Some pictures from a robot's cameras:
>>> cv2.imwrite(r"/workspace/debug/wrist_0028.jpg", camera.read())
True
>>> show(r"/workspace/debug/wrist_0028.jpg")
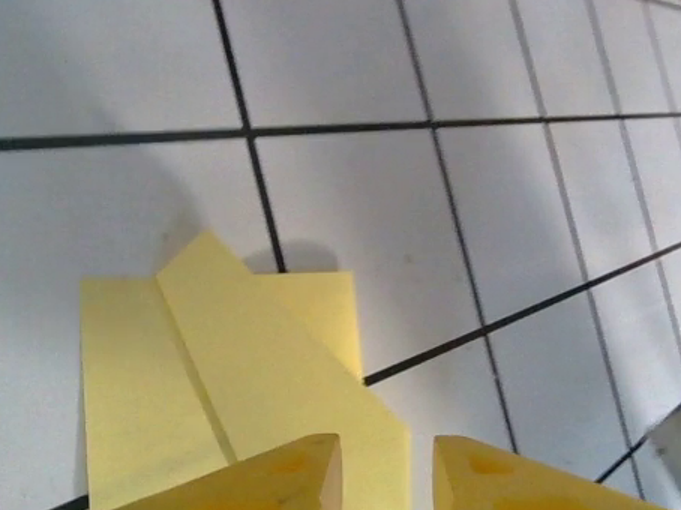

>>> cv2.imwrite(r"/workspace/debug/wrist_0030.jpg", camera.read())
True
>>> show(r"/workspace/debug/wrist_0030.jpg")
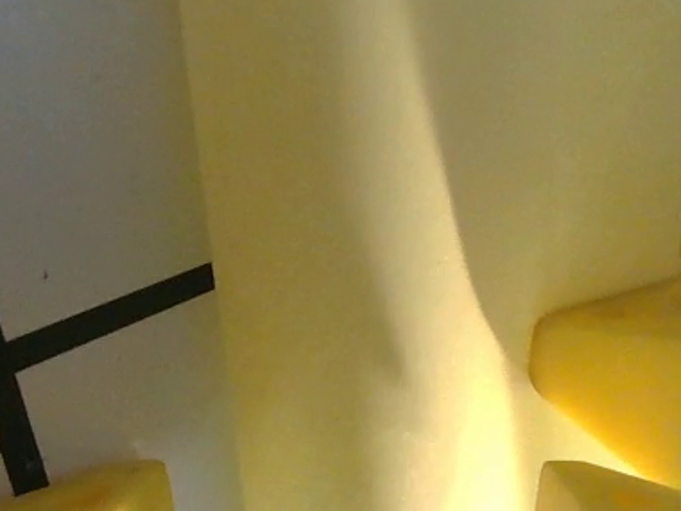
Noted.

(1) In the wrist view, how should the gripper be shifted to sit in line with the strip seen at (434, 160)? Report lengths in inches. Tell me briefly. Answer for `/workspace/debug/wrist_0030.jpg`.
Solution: 0.5 in right and 1.4 in up to line up with the strip seen at (434, 160).
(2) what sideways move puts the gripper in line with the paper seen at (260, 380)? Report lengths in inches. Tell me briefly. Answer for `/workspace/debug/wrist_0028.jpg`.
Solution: It comes to 1.6 in left.
